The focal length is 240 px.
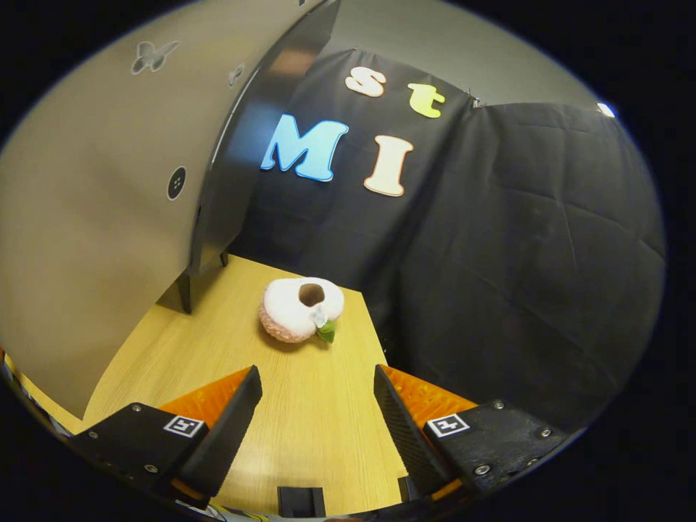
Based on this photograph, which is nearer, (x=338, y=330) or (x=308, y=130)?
(x=338, y=330)

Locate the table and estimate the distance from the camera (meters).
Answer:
(317,434), 0.246 meters

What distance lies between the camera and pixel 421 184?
0.88m

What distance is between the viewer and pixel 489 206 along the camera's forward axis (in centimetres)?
71.6

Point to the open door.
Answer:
(85, 239)

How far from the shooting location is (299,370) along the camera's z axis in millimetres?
366

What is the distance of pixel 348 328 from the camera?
555 mm

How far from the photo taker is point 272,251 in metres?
0.78

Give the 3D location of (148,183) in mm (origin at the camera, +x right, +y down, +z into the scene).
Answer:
(-171, -81, 136)

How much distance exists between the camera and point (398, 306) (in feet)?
3.07

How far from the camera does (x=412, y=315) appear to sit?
85.1 cm

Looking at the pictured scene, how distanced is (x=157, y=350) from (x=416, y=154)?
108.8cm

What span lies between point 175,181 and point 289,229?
59.3cm

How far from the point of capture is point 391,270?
36.56 inches

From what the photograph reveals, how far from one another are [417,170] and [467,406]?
95.6 cm

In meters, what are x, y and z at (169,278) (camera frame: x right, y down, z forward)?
(-0.233, 0.025, 0.238)

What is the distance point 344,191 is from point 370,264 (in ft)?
1.07

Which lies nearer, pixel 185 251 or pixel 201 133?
pixel 201 133

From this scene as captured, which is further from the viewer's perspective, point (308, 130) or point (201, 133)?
point (308, 130)

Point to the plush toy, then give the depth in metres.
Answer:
(299, 309), 0.403 metres
